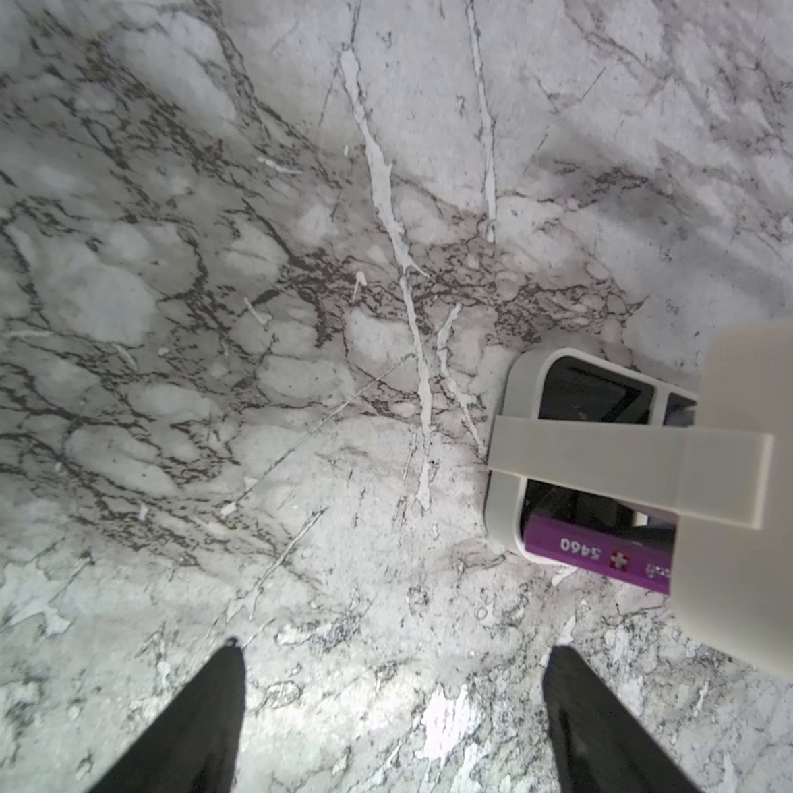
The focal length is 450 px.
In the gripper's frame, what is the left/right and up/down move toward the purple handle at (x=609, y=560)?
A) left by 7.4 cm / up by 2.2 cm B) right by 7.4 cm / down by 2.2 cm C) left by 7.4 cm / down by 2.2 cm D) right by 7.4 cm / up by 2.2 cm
B)
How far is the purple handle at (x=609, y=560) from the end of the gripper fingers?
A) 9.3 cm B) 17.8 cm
A)
